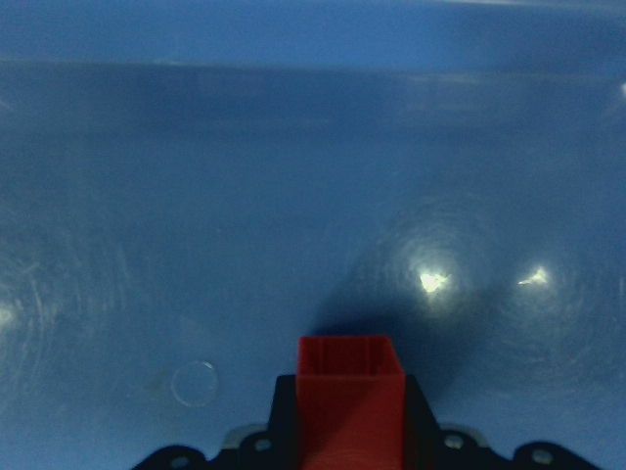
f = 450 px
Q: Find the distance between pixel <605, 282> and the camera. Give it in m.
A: 0.172
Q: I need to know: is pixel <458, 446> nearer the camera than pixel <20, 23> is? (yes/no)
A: Yes
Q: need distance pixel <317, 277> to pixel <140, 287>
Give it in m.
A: 0.061
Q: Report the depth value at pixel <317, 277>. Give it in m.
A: 0.161
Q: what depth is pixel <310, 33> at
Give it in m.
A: 0.148
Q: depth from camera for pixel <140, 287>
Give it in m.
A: 0.155
